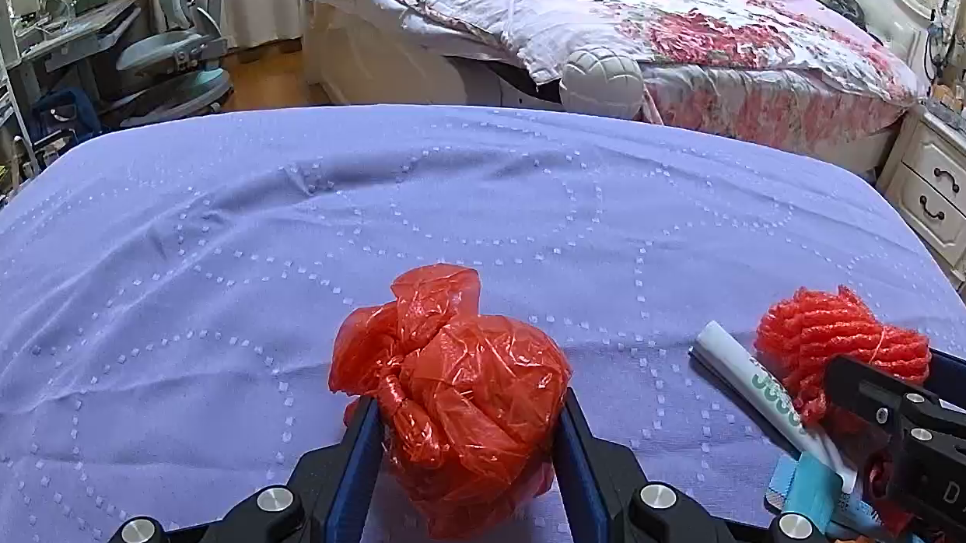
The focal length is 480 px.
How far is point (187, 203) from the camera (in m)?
0.230
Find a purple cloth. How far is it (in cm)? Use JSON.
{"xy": [127, 348], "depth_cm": 16.9}
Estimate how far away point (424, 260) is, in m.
0.215
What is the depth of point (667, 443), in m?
0.153
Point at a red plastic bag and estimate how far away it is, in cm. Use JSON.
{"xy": [468, 390], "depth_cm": 10.5}
